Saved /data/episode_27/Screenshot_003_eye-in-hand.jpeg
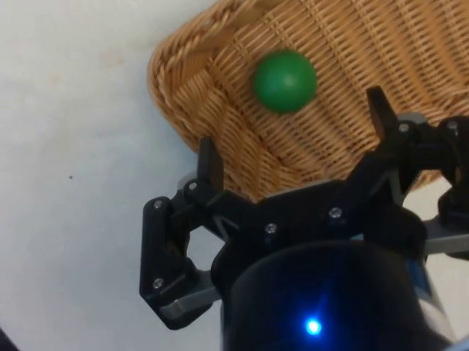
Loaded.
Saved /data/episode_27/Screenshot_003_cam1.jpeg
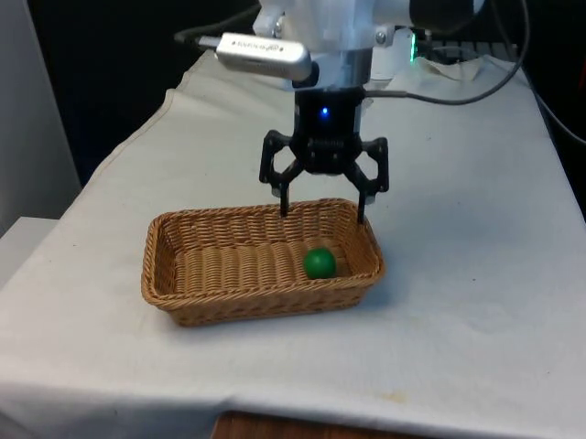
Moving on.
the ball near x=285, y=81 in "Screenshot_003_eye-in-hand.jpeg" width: 4.5 centimeters
